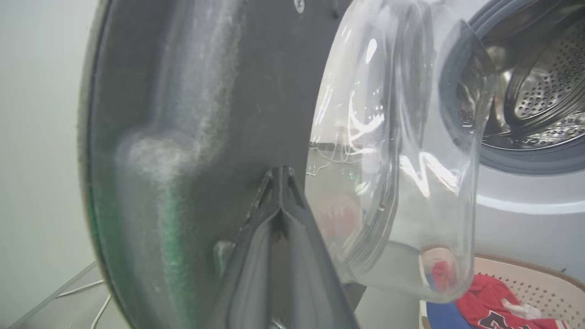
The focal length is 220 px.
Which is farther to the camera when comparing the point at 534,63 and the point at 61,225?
the point at 61,225

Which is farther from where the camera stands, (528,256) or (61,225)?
(61,225)

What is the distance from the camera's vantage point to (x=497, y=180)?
448 mm

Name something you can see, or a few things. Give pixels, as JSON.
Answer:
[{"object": "door", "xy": [205, 91]}]

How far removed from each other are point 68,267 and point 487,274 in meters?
1.144

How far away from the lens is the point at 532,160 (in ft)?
1.348

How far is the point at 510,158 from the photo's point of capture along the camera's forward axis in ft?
1.396

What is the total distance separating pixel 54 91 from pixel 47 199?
0.956 feet

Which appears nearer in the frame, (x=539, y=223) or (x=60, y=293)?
(x=539, y=223)

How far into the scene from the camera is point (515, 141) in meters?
0.415

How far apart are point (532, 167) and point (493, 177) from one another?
6.5 centimetres

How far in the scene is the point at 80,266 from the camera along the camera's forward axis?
69.4 cm

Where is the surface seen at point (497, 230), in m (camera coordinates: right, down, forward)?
(0.461, 0.162, 0.476)

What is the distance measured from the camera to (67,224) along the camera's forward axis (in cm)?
63.4

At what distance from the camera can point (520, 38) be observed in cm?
34.2

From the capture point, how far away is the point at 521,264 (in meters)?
0.432

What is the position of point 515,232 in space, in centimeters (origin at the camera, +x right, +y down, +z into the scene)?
(48.9, 16.4, 46.1)

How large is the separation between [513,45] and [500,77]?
54mm
